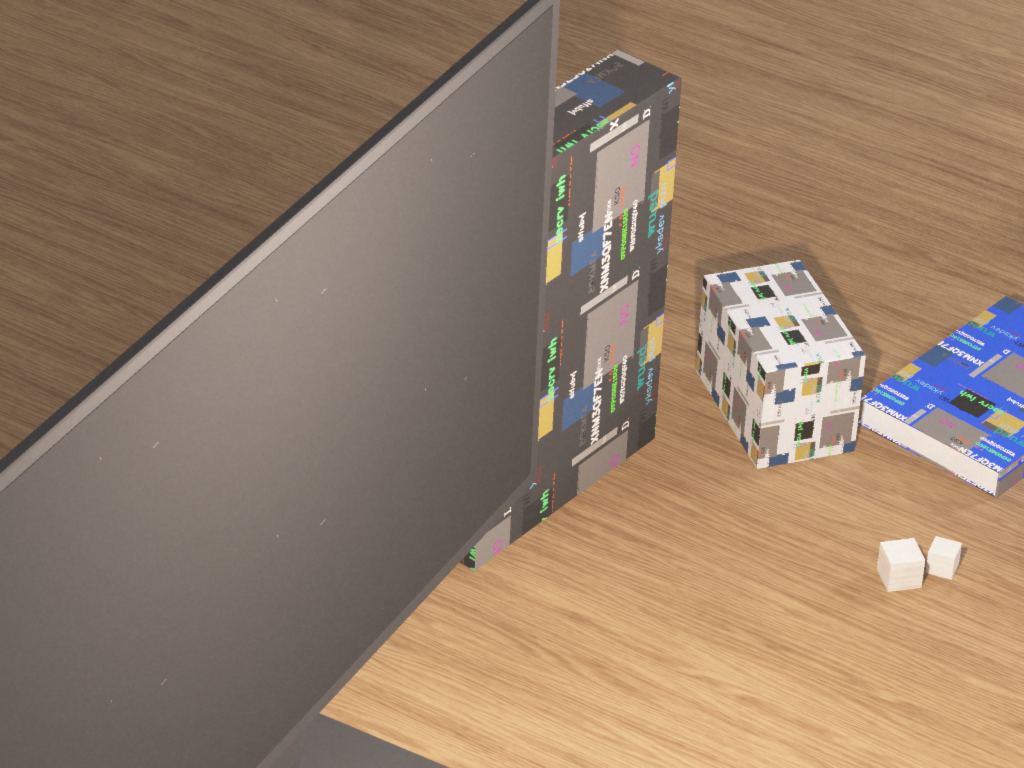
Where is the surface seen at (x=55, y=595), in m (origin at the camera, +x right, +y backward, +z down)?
(-0.220, -1.670, 0.102)

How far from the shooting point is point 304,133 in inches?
104.68

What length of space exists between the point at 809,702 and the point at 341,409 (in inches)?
16.78

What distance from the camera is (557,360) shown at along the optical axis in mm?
2216

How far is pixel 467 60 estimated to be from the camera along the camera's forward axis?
1.895 meters

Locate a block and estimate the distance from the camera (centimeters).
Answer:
(900, 564), 223.1 centimeters

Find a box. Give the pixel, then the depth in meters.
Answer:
(779,363), 2.300 meters

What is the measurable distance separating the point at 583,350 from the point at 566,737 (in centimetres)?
26.5

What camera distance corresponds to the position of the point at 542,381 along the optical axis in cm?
221.2

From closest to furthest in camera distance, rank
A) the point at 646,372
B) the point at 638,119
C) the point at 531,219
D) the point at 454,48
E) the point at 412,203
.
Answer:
the point at 412,203 < the point at 531,219 < the point at 638,119 < the point at 646,372 < the point at 454,48

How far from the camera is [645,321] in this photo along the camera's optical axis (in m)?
2.286

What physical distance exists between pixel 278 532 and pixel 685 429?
1.850ft

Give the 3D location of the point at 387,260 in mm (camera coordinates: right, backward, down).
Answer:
(-68, -1879, -67)

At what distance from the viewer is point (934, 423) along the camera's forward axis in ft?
7.724

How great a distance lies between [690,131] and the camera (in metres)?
2.681

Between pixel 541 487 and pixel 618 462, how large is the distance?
0.088 metres

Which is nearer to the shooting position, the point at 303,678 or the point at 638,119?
the point at 303,678

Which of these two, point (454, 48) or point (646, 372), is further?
point (454, 48)

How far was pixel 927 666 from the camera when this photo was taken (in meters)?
2.185
